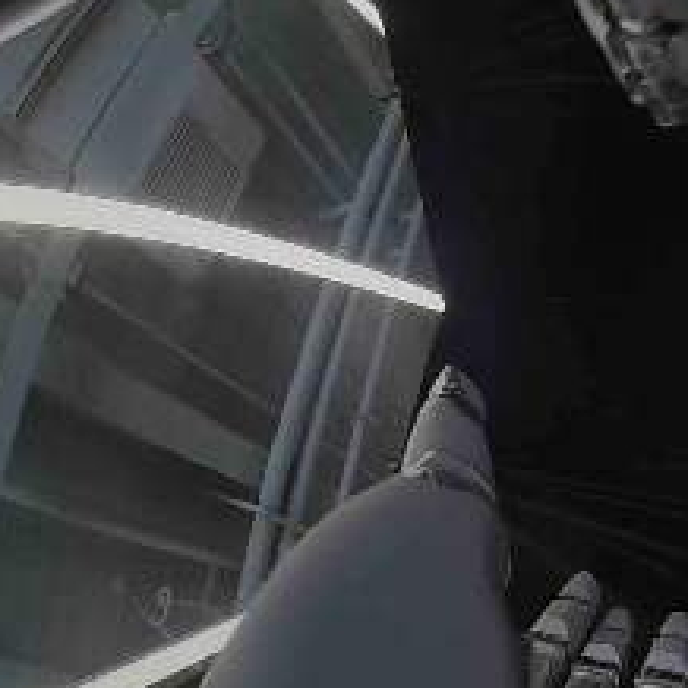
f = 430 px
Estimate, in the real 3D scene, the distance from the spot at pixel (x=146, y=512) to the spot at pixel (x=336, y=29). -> About 2.50 m.
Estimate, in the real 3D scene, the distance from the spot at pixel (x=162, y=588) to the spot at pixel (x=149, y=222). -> About 1.49 m.
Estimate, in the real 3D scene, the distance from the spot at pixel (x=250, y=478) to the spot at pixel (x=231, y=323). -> About 0.68 m.
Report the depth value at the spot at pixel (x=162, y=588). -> About 2.04 m.
